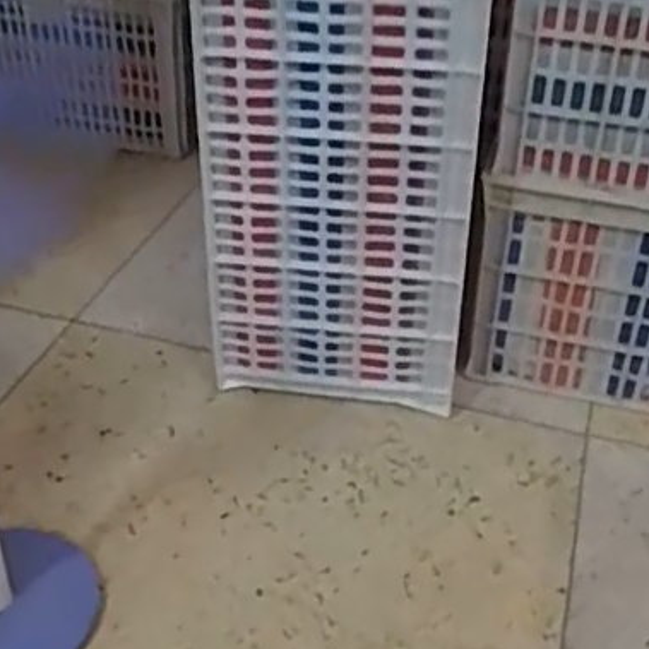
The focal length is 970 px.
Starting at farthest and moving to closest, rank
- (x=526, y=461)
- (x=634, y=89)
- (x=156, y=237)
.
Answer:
(x=156, y=237)
(x=526, y=461)
(x=634, y=89)

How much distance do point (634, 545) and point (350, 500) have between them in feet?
1.445

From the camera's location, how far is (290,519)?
5.030 feet

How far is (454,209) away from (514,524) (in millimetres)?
494

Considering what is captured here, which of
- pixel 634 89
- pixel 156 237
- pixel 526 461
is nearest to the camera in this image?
pixel 634 89

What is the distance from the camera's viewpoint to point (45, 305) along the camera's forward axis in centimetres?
203.3

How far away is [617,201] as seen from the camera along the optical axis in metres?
1.497

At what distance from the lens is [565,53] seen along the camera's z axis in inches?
54.54

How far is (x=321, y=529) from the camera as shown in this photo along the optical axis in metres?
1.519

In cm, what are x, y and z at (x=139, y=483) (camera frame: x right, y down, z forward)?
(-29.3, 25.1, 156.2)

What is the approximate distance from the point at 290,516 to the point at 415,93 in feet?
2.227

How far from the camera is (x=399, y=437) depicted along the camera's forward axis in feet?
5.402

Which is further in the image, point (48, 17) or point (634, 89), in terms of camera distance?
point (48, 17)

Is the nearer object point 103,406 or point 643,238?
point 643,238

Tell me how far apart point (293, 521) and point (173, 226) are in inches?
31.69

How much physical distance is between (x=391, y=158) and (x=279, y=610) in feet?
2.184

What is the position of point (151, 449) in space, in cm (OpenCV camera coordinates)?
(-28.4, 20.5, 161.9)

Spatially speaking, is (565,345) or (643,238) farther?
(565,345)

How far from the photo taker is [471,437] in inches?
65.39

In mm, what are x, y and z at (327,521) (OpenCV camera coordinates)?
(6, 306, 1535)

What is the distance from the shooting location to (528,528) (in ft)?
4.931

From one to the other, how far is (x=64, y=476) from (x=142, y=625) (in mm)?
349

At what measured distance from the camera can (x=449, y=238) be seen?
1478mm
